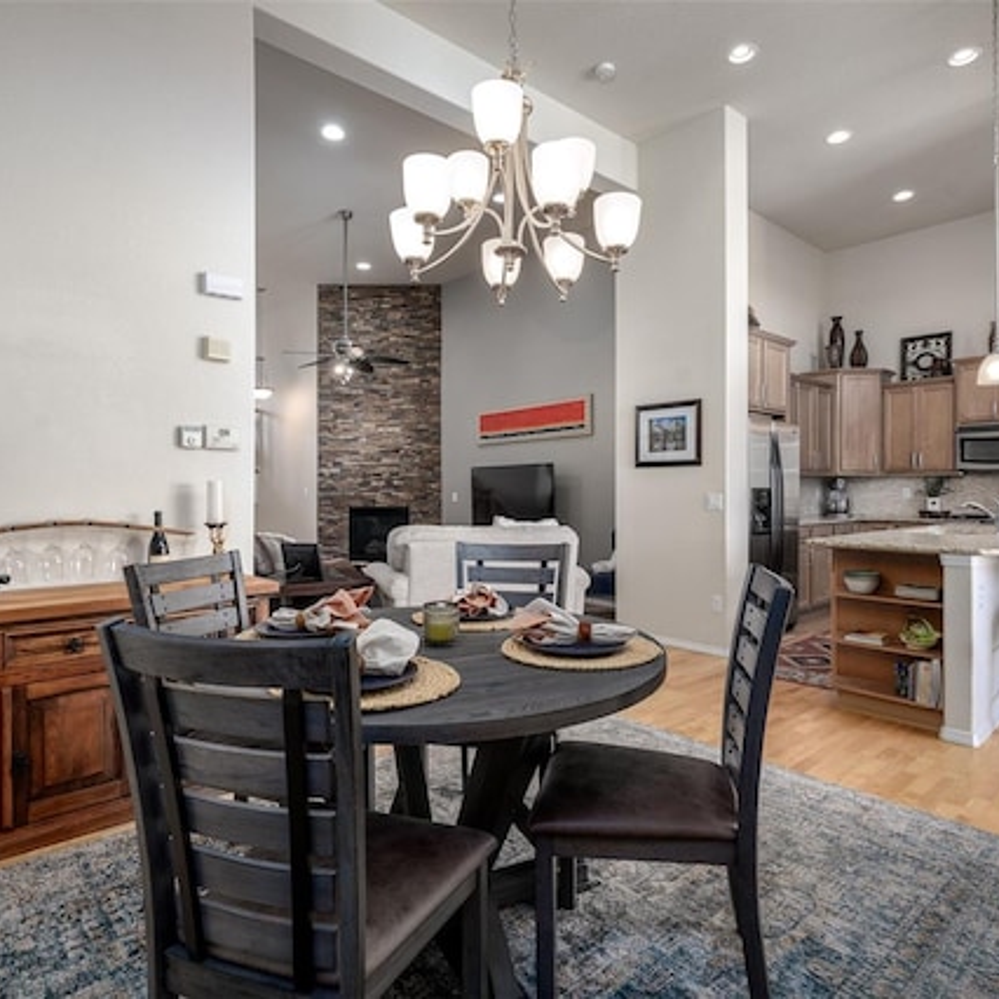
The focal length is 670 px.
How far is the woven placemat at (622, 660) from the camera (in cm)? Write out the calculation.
Opposite edges: (501, 654), (665, 653)
True span ≈ 38.9 cm
Span in the image = √((665 − 501)² + (654 − 653)²) = 164 px
Depth = focal length × true span ÷ span in the image = 670 × 38.9 ÷ 164 = 158.9 cm
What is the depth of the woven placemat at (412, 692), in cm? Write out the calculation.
Opposite edges: (359, 700), (460, 674)
True span ≈ 20.6 cm
Span in the image = √((460 − 359)² + (700 − 674)²) = 104 px
Depth = focal length × true span ÷ span in the image = 670 × 20.6 ÷ 104 = 132.7 cm
